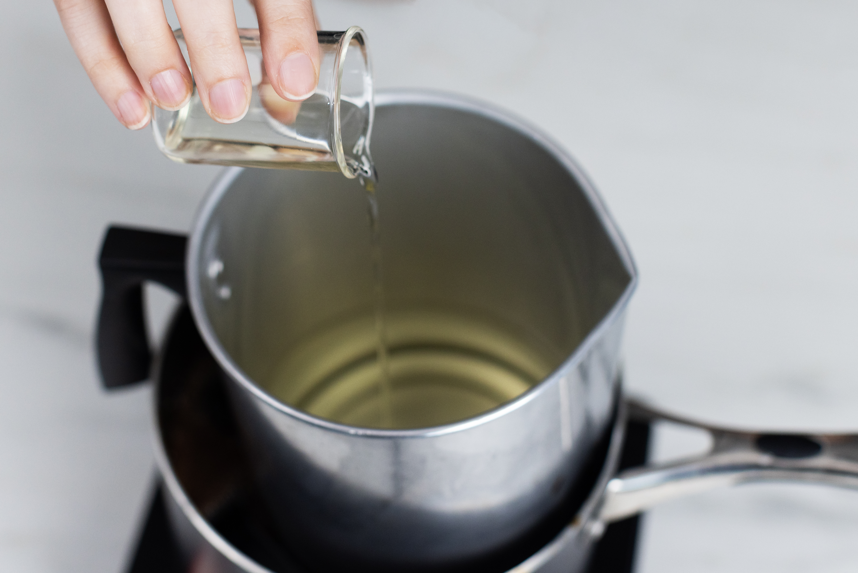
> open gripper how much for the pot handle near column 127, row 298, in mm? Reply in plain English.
The estimated width of the pot handle near column 127, row 298 is 28mm.
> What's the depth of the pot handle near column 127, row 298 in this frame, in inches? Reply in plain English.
Measured from the camera, the pot handle near column 127, row 298 is 17.6in away.
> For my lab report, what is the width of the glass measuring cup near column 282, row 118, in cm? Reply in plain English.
The physical width of the glass measuring cup near column 282, row 118 comes out to 4.7cm.
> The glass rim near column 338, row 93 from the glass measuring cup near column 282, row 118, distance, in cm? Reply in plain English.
The segment joining the glass rim near column 338, row 93 and the glass measuring cup near column 282, row 118 has a length of 2.9cm.
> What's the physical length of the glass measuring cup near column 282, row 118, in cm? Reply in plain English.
Measured along its longest side, the glass measuring cup near column 282, row 118 is about 7.3cm.
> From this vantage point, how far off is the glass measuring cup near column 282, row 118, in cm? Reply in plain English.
The glass measuring cup near column 282, row 118 lies at roughly 41.3cm from the camera.
